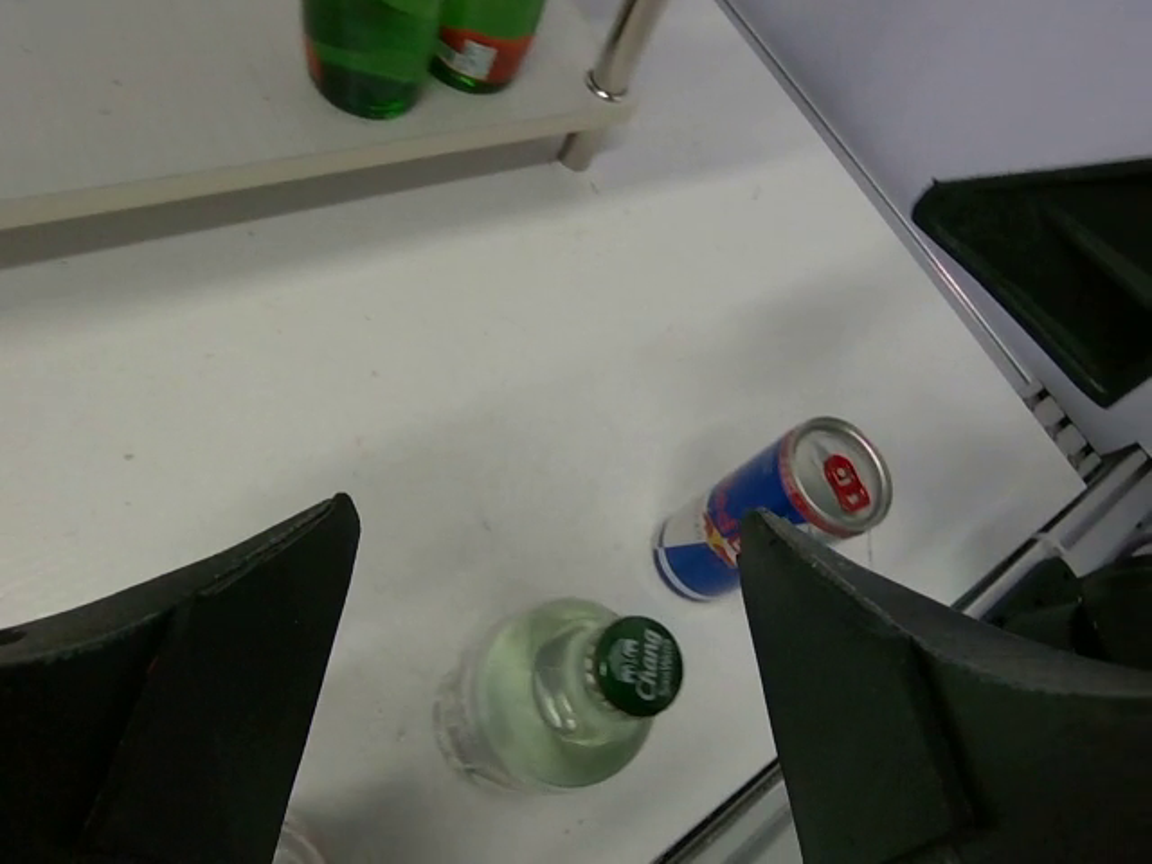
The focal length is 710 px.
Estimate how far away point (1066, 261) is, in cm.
18.9
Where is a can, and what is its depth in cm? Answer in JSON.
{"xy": [821, 477], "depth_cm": 29.0}
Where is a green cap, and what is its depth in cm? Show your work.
Location: (638, 665)
Opposite edges: (636, 616), (636, 715)
Size in pixels = 715 - 616 = 99 px
Actual size ≈ 2.6 cm
Distance from the camera = focal length × actual size / size in pixels = 710 × 2.6 / 99 = 18.6 cm
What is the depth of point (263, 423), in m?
0.354
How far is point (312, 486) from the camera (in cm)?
34.9
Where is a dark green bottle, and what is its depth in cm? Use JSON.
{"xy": [486, 35], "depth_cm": 37.6}
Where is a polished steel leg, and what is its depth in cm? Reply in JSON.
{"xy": [609, 80], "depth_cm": 44.5}
